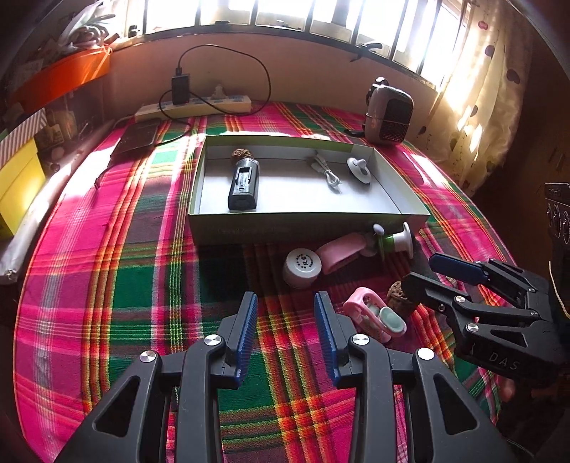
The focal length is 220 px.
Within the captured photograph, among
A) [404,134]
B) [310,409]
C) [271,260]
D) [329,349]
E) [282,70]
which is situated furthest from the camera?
[282,70]

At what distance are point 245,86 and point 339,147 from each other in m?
0.370

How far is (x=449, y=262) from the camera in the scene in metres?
0.153

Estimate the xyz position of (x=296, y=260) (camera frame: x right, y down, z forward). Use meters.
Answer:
(0.009, 0.013, 0.160)

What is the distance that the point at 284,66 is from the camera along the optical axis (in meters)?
0.436

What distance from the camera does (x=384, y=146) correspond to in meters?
0.415

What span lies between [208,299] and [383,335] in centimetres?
13.3

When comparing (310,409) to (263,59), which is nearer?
(310,409)

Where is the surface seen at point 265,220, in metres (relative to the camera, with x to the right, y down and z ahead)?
(-0.015, -0.017, 0.165)

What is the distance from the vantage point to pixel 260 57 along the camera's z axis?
40.5 cm

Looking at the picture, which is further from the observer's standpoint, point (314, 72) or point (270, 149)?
point (314, 72)

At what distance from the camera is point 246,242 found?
0.590 ft

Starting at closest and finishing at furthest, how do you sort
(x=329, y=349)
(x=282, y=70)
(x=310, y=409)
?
(x=329, y=349) → (x=310, y=409) → (x=282, y=70)

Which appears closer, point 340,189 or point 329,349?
point 329,349

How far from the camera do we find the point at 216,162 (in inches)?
10.14

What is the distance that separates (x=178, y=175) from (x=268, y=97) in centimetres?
40.8

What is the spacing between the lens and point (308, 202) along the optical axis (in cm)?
23.3

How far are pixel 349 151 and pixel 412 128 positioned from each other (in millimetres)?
608

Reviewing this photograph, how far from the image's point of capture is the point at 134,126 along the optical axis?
31.0 centimetres

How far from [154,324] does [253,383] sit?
8.0 centimetres

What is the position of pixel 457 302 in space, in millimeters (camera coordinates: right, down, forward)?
(103, 36, 97)

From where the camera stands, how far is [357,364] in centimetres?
6.9

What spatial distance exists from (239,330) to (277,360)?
6.2 cm
